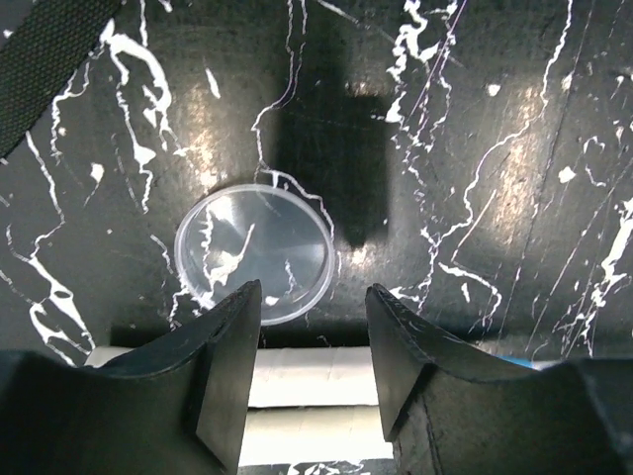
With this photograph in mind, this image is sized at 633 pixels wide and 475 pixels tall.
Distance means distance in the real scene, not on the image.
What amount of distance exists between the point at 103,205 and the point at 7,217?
42 millimetres

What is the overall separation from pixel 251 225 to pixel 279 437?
0.108m

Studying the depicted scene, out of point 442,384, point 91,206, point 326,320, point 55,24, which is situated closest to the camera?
point 442,384

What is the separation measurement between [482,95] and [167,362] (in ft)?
0.448

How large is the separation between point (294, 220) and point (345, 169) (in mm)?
30

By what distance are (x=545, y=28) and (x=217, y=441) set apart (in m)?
0.163

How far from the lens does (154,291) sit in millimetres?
177

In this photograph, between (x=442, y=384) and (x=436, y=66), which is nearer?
(x=442, y=384)

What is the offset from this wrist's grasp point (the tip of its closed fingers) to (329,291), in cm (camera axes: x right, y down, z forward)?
(0.7, 0.4, 2.9)

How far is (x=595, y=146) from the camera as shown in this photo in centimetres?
15.0

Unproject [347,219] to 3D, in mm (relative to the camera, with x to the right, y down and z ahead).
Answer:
(12, -9, 162)

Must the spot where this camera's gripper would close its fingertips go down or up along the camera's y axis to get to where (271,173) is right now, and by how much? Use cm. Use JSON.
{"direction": "up", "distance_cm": 4.6}

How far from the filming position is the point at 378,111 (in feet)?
0.471

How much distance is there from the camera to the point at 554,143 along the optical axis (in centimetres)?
15.0

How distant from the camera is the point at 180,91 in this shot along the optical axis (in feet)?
0.458

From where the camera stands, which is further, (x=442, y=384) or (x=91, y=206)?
(x=91, y=206)

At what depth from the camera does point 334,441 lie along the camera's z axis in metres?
0.190

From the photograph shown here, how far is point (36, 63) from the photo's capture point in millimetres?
134

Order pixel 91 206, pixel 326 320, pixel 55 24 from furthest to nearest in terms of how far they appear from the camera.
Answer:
1. pixel 326 320
2. pixel 91 206
3. pixel 55 24

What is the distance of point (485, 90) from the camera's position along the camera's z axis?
0.141 meters

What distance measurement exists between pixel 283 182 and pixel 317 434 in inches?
4.93

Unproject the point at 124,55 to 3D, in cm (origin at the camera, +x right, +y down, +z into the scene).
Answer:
(-6.8, -6.5, 13.4)

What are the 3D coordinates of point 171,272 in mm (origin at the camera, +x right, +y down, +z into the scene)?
(-66, 14, 173)

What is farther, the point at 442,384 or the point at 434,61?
the point at 434,61

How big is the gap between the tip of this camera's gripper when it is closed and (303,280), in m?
0.026

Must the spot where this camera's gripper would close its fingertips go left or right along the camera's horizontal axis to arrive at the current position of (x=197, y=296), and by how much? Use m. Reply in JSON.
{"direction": "left", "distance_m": 0.054}

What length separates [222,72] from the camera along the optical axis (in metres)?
0.137
